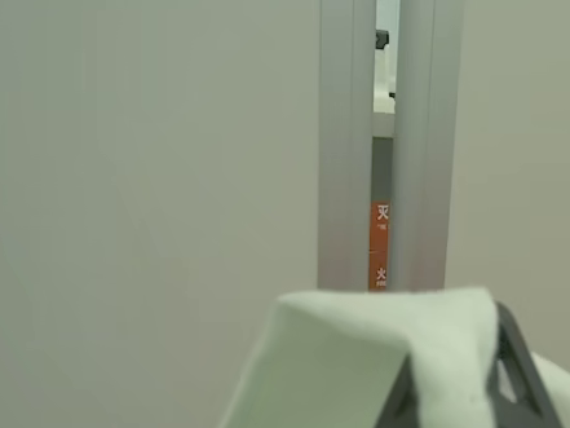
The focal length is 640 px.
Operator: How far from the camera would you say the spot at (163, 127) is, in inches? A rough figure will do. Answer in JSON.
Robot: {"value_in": 15}
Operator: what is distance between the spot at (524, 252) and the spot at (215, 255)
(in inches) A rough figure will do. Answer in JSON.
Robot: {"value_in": 8}
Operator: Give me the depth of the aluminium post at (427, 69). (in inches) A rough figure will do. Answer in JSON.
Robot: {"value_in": 15}
